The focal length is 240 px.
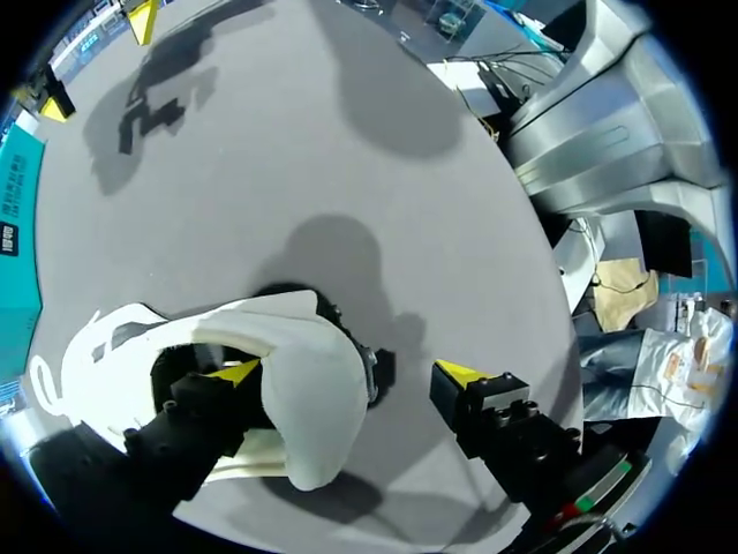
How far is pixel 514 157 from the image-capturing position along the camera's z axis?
459 mm

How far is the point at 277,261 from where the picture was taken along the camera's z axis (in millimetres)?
171

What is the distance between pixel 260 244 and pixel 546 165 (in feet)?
1.85

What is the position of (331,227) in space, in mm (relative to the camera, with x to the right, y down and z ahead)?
(-22, -36, 180)

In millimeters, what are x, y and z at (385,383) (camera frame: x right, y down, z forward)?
(20, 86, 181)

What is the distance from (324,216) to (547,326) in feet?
0.88

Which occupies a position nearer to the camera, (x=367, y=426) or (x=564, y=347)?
(x=367, y=426)

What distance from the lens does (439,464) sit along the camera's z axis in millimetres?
187

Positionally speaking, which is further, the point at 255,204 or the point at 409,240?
the point at 409,240

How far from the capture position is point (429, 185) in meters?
0.20

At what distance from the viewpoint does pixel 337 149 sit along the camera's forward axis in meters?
0.18

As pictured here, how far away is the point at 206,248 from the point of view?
160 mm

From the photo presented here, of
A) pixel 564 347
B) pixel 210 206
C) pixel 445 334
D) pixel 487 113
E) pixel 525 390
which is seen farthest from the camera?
pixel 487 113

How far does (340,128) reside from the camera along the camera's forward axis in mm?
185

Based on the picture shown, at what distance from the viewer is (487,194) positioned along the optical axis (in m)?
0.21

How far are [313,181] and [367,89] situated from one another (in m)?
0.12

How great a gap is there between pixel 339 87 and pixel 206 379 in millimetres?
254

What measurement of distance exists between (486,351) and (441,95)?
0.28 metres

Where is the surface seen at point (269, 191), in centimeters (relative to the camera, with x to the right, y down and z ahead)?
(-7.1, -6.6, 17.2)

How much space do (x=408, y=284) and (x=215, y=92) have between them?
0.27m

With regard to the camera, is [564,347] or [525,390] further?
[564,347]

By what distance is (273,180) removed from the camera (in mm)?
173

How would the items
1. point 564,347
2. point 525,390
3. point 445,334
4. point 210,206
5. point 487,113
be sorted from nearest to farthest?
1. point 525,390
2. point 210,206
3. point 445,334
4. point 564,347
5. point 487,113
